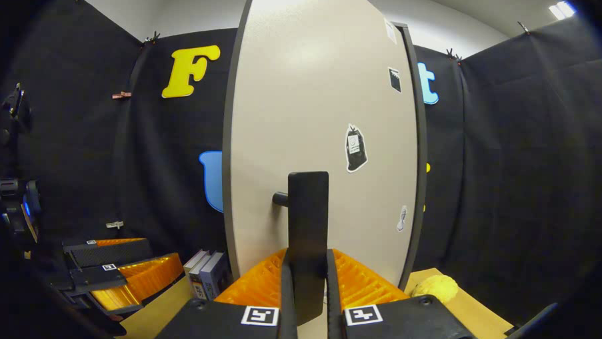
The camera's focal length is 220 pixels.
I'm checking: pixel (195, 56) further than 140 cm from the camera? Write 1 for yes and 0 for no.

0

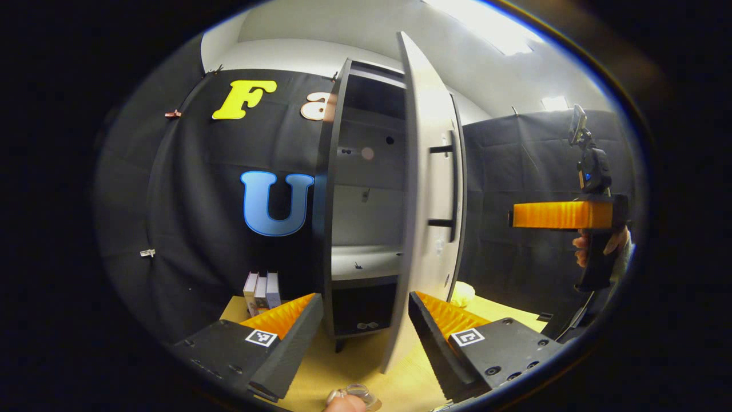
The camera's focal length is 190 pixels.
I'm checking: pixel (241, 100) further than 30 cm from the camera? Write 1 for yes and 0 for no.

1

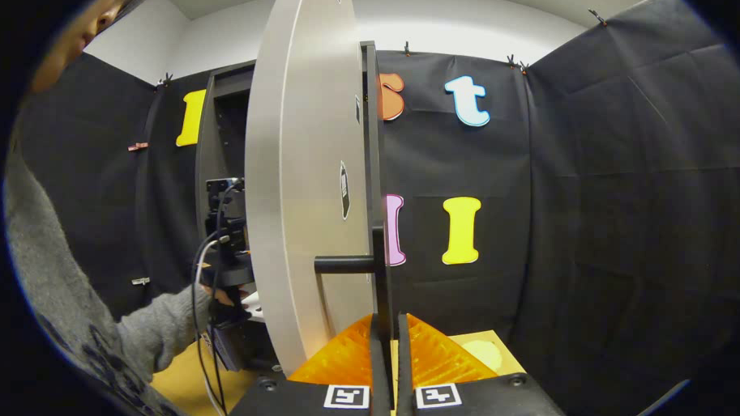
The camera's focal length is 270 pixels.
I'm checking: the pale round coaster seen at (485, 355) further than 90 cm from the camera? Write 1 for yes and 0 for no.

0

